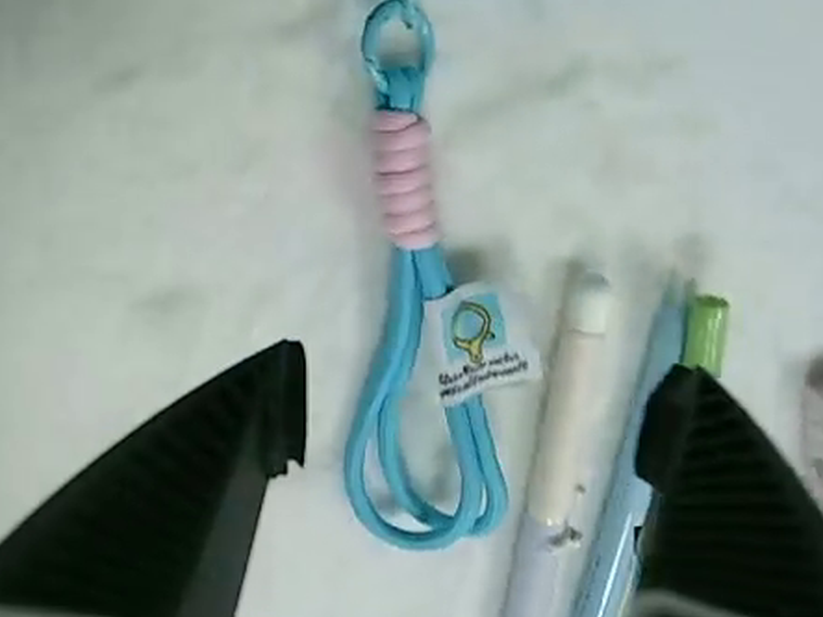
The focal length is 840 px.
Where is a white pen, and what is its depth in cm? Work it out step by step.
Pixel: (568, 425)
Opposite edges: (531, 475), (580, 483)
Span in the image = sqrt((580 - 531)**2 + (483 - 475)**2) = 50 px
True span ~ 1.5 cm
Distance from the camera = focal length * true span / span in the image = 840 * 1.5 / 50 = 25.2 cm
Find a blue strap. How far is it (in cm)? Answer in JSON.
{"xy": [419, 277], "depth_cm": 22.4}
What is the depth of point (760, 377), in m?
0.259
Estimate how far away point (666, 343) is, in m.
0.250
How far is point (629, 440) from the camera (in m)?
0.255
